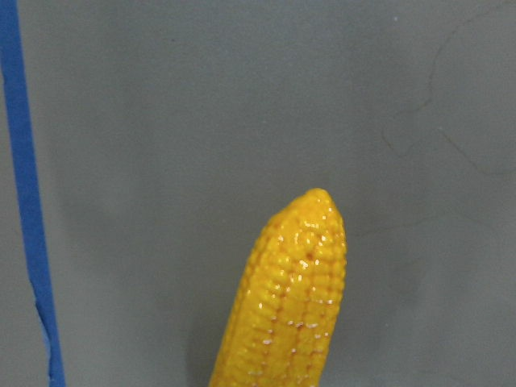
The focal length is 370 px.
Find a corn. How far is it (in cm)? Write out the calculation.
Location: (276, 338)
Edge pixels: (240, 280), (339, 310)
Size in pixels = sqrt((339 - 240)**2 + (310 - 280)**2) = 103 px
True size ~ 3.8 cm
Depth = focal length * true size / size in pixels = 370 * 3.8 / 103 = 13.7 cm
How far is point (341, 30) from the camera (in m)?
0.153
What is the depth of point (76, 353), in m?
0.178
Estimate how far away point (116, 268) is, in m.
0.170
